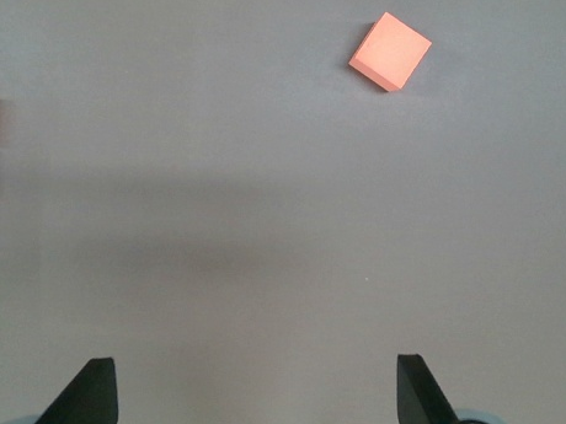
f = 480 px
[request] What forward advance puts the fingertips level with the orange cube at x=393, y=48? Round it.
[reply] Roughly 15 inches ahead of the tips.
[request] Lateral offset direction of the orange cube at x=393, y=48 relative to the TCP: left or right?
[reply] That's right.
